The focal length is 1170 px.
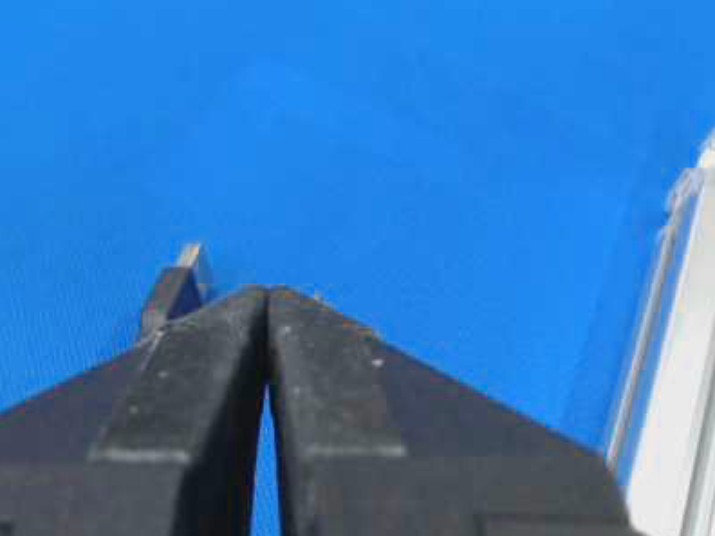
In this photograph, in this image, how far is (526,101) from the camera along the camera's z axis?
0.36 metres

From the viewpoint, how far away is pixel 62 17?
1.099 feet

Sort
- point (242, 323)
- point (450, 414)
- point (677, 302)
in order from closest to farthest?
1. point (450, 414)
2. point (242, 323)
3. point (677, 302)

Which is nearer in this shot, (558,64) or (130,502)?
(130,502)

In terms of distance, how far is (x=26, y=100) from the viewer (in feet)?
1.02

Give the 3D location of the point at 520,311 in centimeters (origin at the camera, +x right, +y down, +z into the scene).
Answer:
(4.2, 1.1, 30.4)

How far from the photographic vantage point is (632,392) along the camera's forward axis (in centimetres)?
28.4

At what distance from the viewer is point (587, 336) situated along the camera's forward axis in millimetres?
303

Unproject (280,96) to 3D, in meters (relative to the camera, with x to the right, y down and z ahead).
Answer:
(-0.022, -0.049, 0.336)

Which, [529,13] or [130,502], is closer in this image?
[130,502]

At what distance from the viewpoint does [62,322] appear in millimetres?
270

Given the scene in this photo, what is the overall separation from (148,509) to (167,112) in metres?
0.26

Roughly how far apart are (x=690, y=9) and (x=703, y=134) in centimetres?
6.5

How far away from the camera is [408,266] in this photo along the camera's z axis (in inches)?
12.01

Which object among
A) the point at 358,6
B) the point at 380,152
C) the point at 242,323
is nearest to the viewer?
the point at 242,323

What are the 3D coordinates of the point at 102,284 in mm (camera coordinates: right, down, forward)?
(-61, 4, 279)

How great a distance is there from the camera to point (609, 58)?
0.38 meters

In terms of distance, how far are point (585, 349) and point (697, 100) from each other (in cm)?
11.8

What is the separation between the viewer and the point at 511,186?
13.12 inches

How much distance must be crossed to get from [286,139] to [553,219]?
0.08m

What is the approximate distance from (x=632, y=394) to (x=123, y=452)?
21.6cm

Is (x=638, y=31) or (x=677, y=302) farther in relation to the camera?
(x=638, y=31)

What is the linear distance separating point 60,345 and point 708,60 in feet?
0.79
